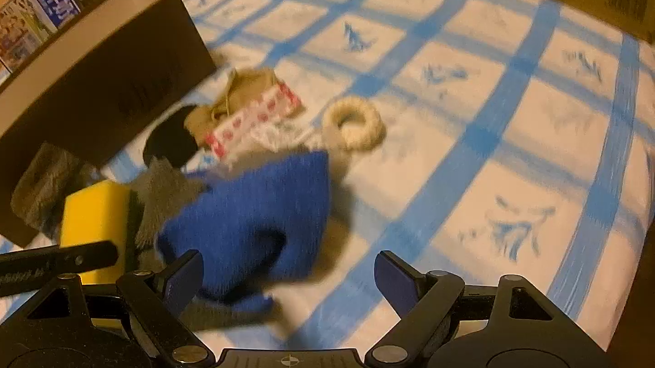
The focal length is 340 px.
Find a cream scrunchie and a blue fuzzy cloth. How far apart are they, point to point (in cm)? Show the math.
Cream scrunchie: pixel (357, 108), depth ~ 26.2 cm
Blue fuzzy cloth: pixel (258, 224), depth ~ 19.0 cm
Difference across the image ~ 10.7 cm
Depth difference = 26.2 - 19.0 = 7.2 cm
Total distance = sqrt(difference across the image**2 + depth difference**2) = sqrt(10.7**2 + 7.2**2) = 12.9 cm
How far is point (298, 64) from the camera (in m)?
0.35
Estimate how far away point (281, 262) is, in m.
0.20
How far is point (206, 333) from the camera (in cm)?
21.4
